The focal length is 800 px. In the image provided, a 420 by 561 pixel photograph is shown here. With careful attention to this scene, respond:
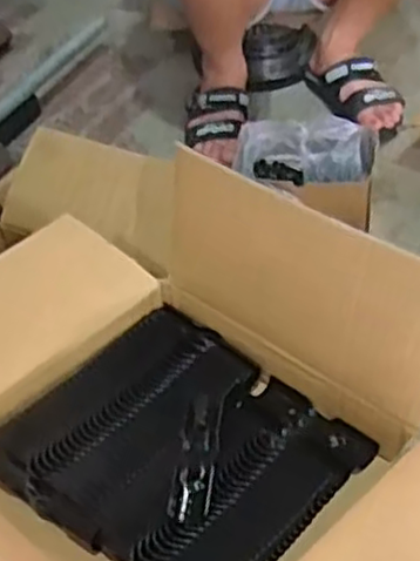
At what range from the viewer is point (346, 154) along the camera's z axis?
1.202m

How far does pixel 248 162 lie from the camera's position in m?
1.284

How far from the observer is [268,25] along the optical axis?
4.898 ft

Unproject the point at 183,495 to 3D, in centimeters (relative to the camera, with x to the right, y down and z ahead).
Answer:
(-2.1, 17.3, 62.2)

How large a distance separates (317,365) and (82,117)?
957 millimetres

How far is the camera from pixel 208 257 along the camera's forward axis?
744 millimetres

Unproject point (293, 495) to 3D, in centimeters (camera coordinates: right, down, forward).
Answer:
(6.7, 17.1, 61.3)

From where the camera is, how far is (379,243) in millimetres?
597

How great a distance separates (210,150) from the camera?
1.364 metres

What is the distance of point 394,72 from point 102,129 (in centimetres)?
54.7

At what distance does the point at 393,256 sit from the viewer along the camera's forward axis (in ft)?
1.941

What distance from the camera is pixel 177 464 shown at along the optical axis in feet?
2.111

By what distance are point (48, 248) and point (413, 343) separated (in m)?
0.395

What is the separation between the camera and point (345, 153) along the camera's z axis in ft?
3.943

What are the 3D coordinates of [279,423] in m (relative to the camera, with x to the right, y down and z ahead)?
(0.064, 0.130, 0.712)
